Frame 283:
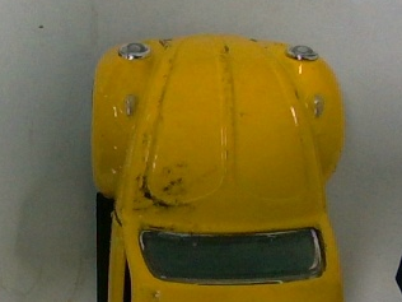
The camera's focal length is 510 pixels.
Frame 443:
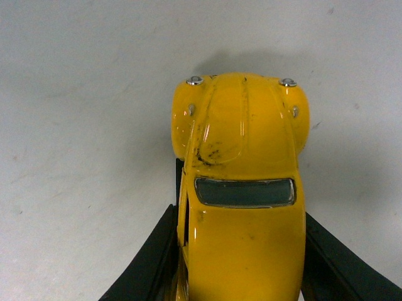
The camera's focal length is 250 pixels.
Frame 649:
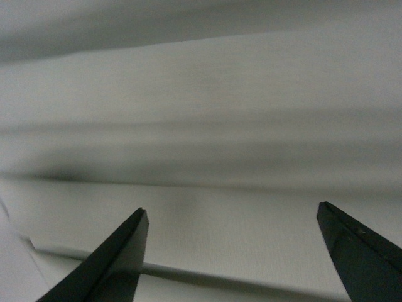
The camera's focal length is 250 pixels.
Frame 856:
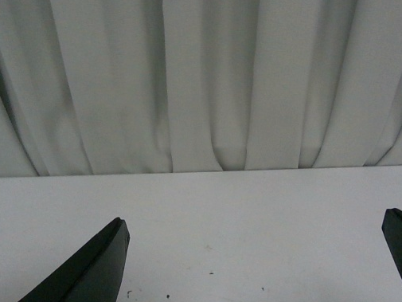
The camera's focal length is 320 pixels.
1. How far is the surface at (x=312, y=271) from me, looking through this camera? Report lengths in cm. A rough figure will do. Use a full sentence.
From where the picture was taken, the surface at (x=312, y=271) is about 39 centimetres away.
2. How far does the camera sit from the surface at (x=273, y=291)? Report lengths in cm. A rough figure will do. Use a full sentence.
The range from the camera to the surface at (x=273, y=291) is 37 centimetres.
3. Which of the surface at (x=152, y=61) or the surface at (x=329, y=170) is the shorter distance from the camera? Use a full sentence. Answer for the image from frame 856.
Of the surface at (x=152, y=61) and the surface at (x=329, y=170), nearest the camera position is the surface at (x=152, y=61).
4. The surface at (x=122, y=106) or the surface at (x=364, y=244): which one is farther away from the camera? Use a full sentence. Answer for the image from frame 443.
Of the surface at (x=122, y=106) and the surface at (x=364, y=244), the more remote from the camera is the surface at (x=364, y=244).
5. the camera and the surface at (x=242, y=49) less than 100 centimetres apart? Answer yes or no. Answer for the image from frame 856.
yes
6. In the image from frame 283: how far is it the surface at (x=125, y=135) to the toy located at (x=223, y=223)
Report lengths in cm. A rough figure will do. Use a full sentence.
Measured in 3D, the distance from the surface at (x=125, y=135) to the toy located at (x=223, y=223) is 2 centimetres.
